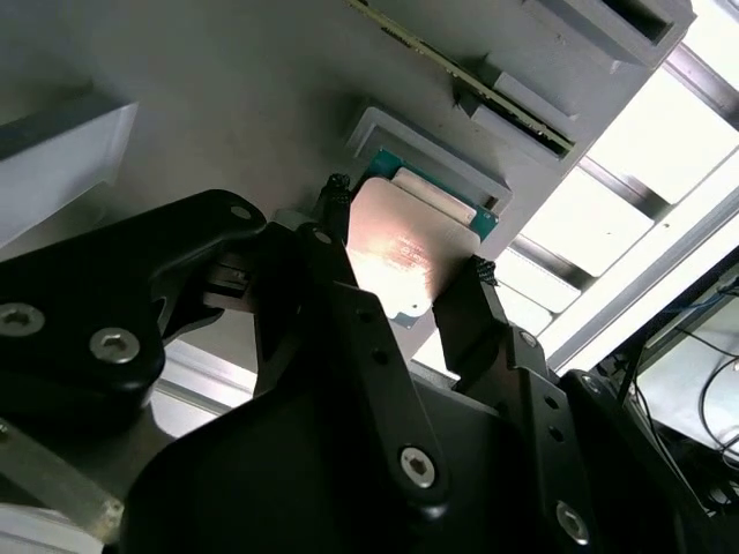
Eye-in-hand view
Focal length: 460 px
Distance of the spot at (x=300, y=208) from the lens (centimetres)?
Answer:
Roughly 17.2cm
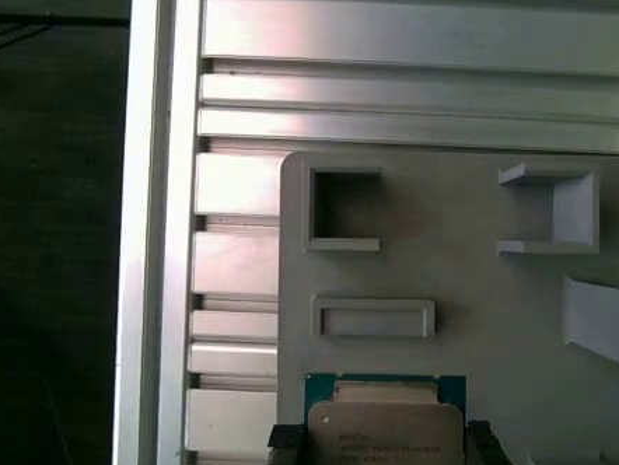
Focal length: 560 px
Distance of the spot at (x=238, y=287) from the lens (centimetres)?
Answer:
Roughly 28.5cm
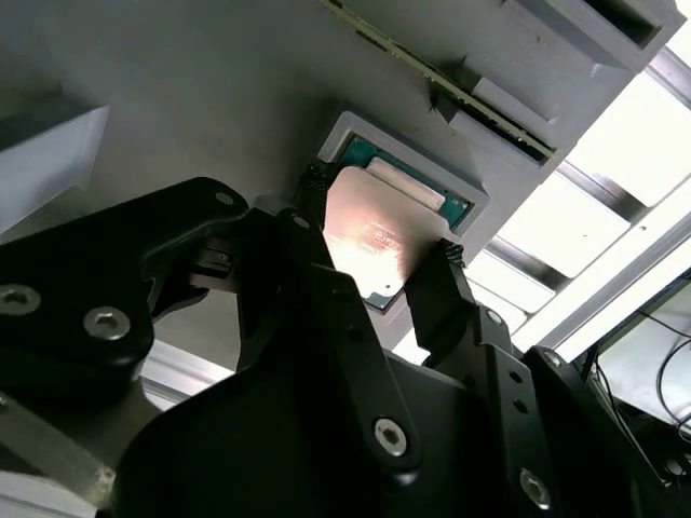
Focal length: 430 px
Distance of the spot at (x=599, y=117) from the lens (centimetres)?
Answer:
Roughly 14.5cm
